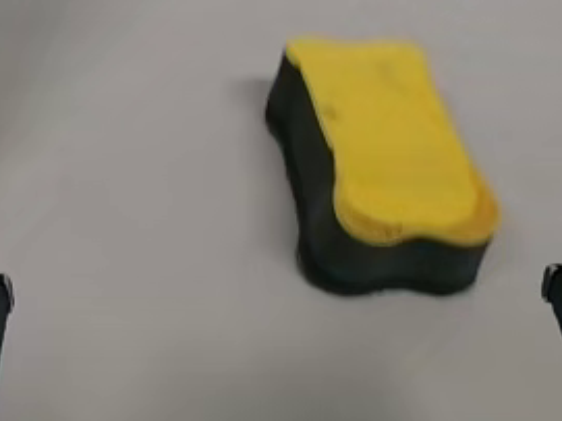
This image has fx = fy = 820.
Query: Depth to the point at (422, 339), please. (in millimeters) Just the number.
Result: 172
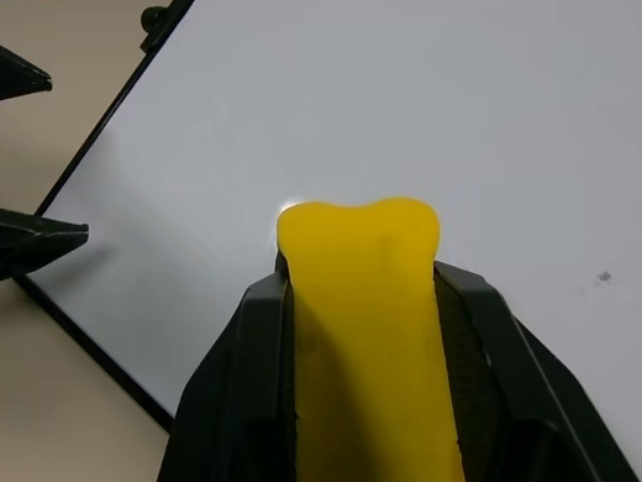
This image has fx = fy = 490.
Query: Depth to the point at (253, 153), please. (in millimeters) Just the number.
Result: 166
